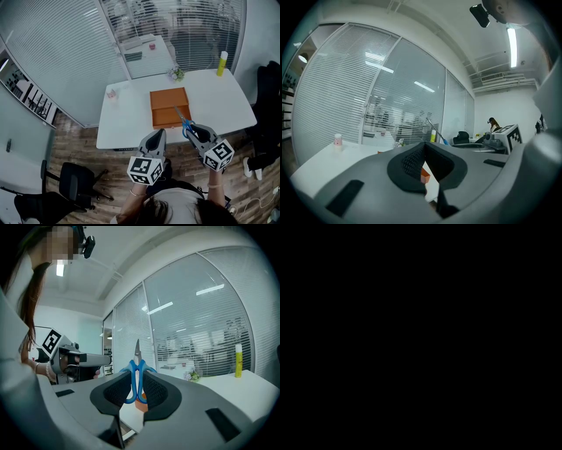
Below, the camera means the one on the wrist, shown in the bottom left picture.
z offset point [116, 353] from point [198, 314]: 0.828 meters.
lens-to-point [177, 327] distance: 0.626 meters.
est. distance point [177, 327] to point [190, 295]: 0.381 meters.
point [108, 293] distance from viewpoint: 2.110 meters.
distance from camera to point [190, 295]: 0.524 meters.
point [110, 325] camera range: 1.773 meters.
